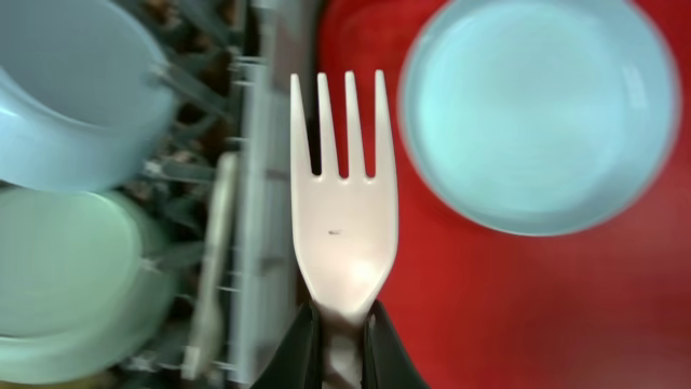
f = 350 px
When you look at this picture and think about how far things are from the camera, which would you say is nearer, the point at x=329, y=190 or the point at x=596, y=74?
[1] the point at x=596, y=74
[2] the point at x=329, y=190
[2]
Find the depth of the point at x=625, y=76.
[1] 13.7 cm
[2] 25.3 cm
[2]
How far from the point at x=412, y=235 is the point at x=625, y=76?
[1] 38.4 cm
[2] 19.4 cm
[2]
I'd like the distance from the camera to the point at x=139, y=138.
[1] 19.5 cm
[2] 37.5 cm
[1]
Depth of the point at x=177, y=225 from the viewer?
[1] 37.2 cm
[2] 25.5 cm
[2]
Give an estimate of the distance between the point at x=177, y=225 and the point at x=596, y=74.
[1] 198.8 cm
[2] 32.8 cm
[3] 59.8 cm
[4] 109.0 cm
[2]
